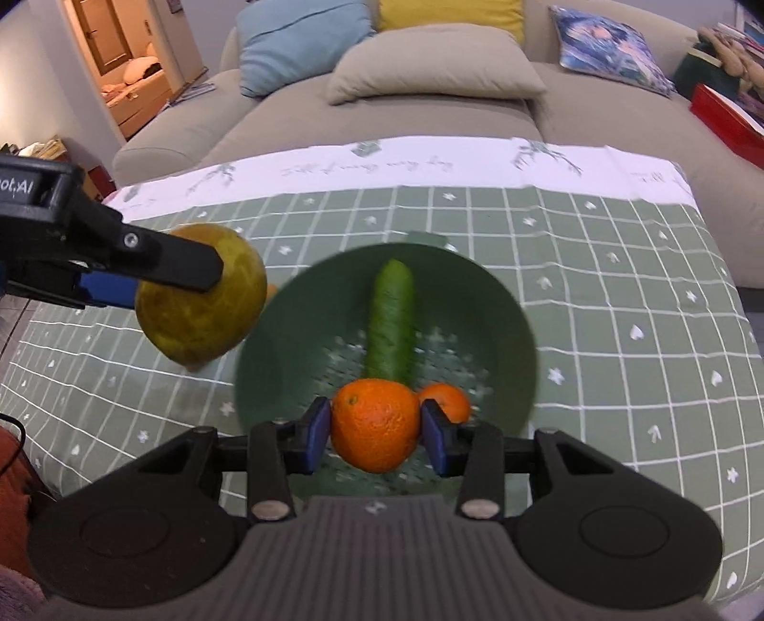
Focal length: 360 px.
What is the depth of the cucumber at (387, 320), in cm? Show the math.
Real size ≈ 3.4 cm
Edges: (369, 318), (415, 323)
Size in the image = sqrt((415 - 369)^2 + (323 - 318)^2) = 46 px
Distance = focal length * real size / size in the image = 360 * 3.4 / 46 = 26.6 cm
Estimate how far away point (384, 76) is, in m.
0.591
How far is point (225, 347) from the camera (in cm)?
14.3
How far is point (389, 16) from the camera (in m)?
0.767
